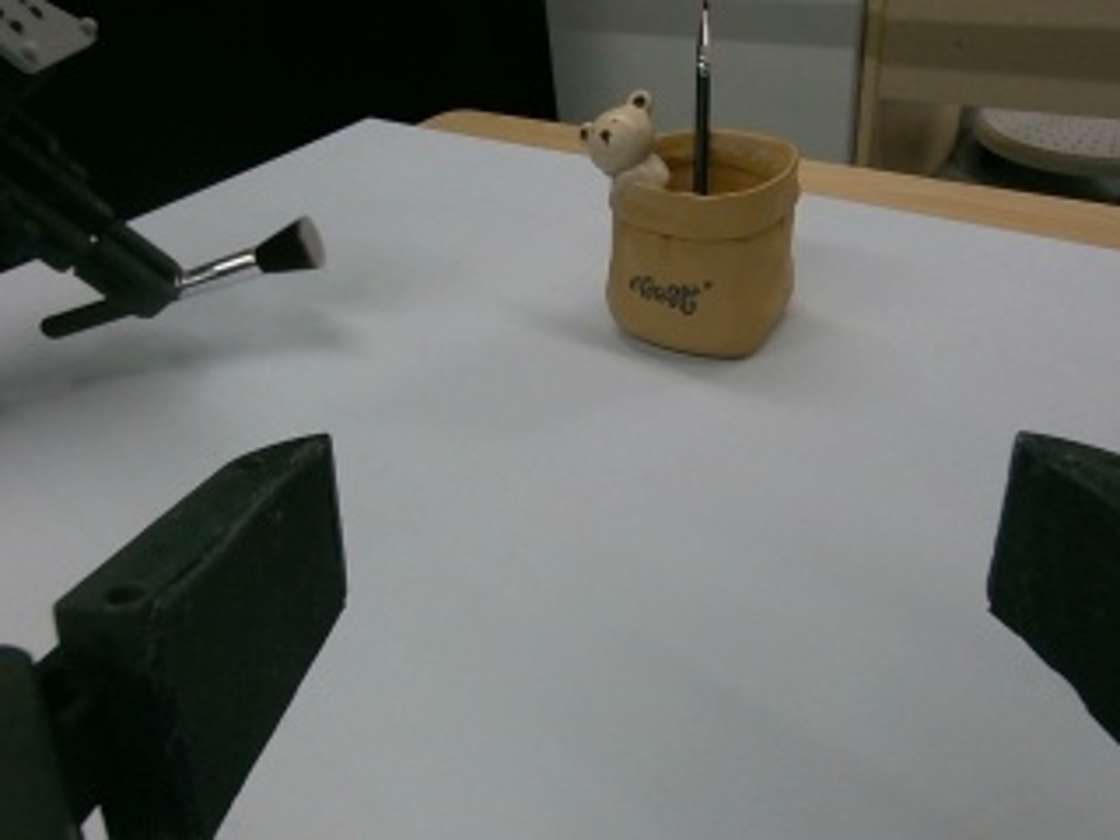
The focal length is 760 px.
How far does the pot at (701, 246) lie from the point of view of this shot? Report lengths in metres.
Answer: Somewhere near 0.300 metres.
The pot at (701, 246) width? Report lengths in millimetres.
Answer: Looks like 74 millimetres.
